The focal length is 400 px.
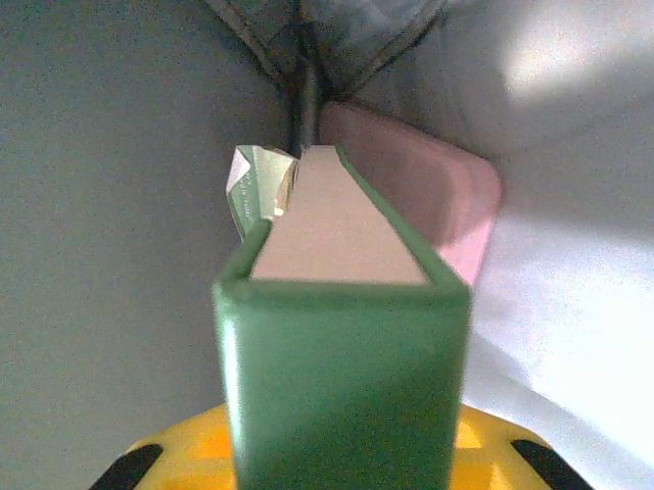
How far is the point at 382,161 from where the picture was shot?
0.239 meters

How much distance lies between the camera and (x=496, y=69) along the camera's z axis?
183 mm

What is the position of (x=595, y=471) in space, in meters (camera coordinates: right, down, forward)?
(0.110, 0.094, 0.163)

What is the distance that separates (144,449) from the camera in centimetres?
6.2

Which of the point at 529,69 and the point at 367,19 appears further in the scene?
the point at 367,19

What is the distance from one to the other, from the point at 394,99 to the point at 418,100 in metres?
0.025

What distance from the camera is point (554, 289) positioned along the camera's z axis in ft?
0.557

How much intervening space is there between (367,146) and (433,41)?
2.75 inches

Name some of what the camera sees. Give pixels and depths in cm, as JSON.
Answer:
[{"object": "green book", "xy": [342, 357], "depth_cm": 4.2}]

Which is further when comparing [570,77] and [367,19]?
[367,19]

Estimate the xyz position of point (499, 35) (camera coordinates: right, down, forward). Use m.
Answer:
(0.077, -0.095, 0.180)

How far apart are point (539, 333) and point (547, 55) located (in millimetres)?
119

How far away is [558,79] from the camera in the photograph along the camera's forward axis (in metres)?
0.157

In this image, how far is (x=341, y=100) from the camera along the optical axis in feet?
1.007

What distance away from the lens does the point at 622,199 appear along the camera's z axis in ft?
0.464

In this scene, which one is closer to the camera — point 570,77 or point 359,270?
point 359,270

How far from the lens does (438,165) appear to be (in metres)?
0.195

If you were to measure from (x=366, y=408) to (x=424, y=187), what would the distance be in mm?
174
